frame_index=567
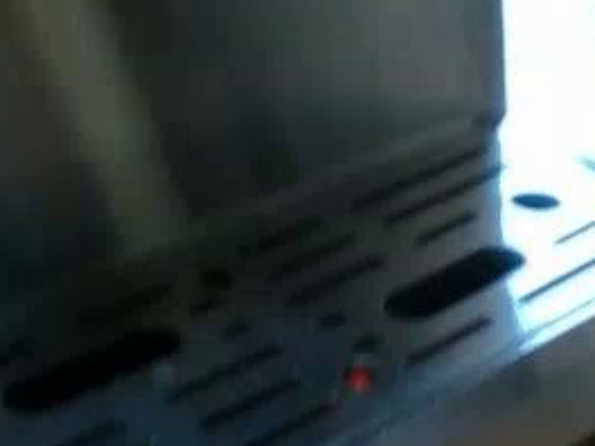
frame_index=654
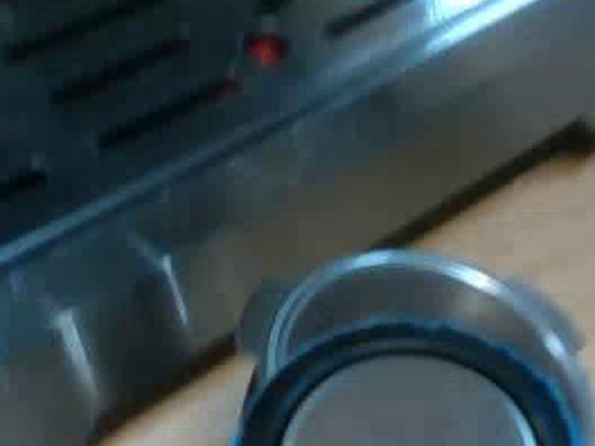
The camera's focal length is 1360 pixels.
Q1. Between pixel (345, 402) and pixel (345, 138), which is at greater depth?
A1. pixel (345, 138)

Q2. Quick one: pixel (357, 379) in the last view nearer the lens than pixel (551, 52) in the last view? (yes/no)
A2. Yes

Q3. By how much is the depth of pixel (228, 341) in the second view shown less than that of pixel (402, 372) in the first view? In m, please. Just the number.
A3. 0.073

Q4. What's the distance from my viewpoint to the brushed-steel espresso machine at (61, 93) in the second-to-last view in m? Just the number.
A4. 0.400

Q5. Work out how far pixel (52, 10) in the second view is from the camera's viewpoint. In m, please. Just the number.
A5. 0.297

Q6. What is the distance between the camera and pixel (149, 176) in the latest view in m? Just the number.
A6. 0.266

